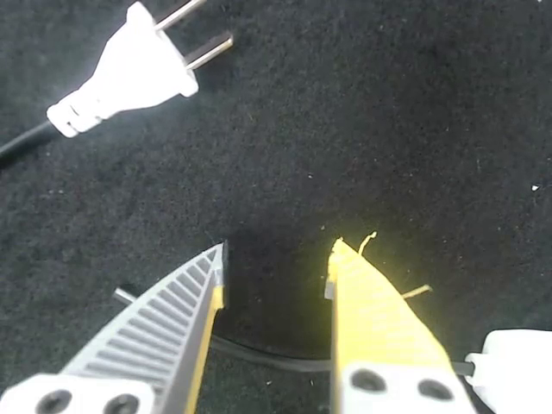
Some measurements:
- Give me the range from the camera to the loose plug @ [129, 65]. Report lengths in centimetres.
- 10.2 cm.
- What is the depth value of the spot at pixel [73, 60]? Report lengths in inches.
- 4.4 in.
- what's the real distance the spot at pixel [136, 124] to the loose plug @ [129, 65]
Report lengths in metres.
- 0.020 m.
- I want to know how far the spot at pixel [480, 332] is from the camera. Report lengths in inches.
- 5.9 in.
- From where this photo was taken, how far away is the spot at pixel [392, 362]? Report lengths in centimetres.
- 7.8 cm.
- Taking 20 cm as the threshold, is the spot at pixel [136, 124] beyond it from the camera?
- No.
